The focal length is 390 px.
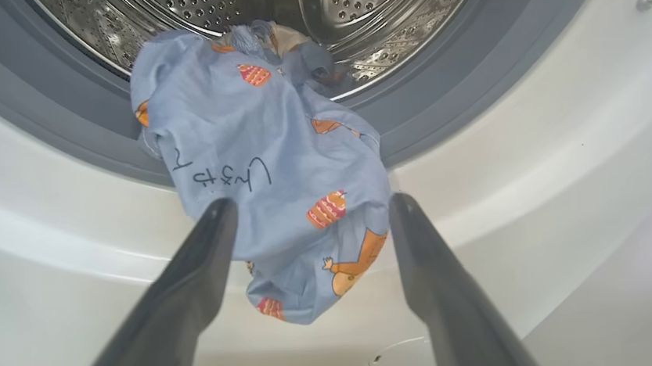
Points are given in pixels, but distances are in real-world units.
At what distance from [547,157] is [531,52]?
76mm

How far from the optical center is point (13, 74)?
0.571 feet

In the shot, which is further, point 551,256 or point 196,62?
point 551,256

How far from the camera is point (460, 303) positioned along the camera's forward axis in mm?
71

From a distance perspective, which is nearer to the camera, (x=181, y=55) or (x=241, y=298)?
(x=181, y=55)

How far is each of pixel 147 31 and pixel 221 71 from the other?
13.59 inches

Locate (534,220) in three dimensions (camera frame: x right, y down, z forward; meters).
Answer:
(0.138, 0.025, 0.258)

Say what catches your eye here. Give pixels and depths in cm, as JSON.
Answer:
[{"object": "clothes", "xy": [268, 178], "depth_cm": 19.2}, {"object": "gasket", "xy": [449, 61], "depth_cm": 21.5}]

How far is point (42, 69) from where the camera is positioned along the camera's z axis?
0.199 metres

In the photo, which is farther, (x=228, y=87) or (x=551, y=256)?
(x=551, y=256)

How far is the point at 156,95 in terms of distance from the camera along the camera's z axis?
0.176 meters

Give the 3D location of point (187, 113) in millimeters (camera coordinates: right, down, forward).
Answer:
(-61, -31, 168)

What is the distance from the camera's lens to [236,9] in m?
0.483

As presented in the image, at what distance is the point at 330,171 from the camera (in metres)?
0.184

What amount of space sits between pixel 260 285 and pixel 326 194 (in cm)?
7.2

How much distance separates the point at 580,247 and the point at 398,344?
18.5 centimetres

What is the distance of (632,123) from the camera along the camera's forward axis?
0.686 feet

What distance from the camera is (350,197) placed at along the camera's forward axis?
0.182 metres
